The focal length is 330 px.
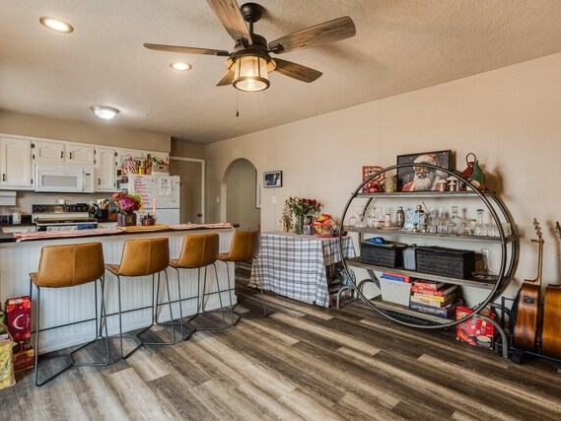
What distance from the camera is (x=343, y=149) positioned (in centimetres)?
423

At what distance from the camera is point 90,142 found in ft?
16.5

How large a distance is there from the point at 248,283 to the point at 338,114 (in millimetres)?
2633

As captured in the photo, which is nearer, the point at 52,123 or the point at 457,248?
the point at 457,248

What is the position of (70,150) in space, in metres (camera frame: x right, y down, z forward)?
(-3.13, -0.90, 4.85)

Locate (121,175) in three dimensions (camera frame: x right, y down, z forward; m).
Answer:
(-2.59, -0.58, 5.31)

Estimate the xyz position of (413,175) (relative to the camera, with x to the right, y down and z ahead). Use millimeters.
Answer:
(1370, -366, 3411)

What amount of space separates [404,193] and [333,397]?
197cm

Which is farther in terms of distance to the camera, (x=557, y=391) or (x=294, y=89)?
(x=294, y=89)

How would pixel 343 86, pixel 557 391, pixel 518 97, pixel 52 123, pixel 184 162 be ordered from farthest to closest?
pixel 184 162 > pixel 52 123 > pixel 343 86 > pixel 518 97 > pixel 557 391

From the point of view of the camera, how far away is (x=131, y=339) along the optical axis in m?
2.82

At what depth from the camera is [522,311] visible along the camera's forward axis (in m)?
2.54

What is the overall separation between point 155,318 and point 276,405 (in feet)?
5.58

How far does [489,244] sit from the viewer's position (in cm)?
309

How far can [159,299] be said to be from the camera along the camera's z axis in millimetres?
3207

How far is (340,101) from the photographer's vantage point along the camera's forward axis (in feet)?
12.8

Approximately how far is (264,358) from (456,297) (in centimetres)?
205

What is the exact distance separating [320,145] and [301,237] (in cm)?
132

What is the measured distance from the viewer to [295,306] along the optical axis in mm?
3808

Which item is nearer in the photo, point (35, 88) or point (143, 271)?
point (143, 271)

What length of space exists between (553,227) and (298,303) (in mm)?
2543

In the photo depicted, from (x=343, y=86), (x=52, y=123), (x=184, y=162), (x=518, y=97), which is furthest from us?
(x=184, y=162)

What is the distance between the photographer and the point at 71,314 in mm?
2657
